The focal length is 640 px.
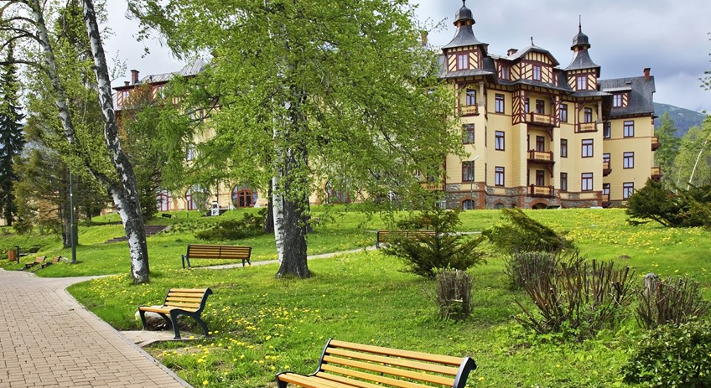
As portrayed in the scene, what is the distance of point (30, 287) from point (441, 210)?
12442 mm

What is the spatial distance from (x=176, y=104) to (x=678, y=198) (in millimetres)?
16051

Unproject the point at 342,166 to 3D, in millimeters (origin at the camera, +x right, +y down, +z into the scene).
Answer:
(-262, -549, 12707)

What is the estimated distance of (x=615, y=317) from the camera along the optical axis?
317 inches

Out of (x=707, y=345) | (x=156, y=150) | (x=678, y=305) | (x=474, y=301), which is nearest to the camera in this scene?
(x=707, y=345)

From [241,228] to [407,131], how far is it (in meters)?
19.0

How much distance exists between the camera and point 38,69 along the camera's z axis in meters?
16.7

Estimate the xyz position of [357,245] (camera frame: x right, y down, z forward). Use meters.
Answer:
(0.07, 1.99, 24.73)

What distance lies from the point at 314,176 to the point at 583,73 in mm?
47029

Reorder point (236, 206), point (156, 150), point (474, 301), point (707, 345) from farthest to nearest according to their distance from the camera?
point (236, 206) > point (156, 150) > point (474, 301) > point (707, 345)

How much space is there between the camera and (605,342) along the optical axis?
7414mm

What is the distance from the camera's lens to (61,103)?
16488 millimetres

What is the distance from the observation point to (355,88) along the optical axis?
478 inches

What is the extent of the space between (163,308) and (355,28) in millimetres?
6069

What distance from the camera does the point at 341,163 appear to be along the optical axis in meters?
12.6

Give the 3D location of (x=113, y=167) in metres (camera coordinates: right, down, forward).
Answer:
(-6.33, -0.70, 16.49)

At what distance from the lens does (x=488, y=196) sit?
4844cm

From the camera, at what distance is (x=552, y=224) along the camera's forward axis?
27436 mm

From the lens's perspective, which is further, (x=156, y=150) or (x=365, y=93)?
(x=156, y=150)

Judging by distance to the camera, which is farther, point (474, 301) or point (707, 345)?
point (474, 301)

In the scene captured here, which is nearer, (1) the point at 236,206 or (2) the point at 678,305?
(2) the point at 678,305

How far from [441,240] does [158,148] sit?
12.1m

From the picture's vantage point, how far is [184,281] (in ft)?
51.5
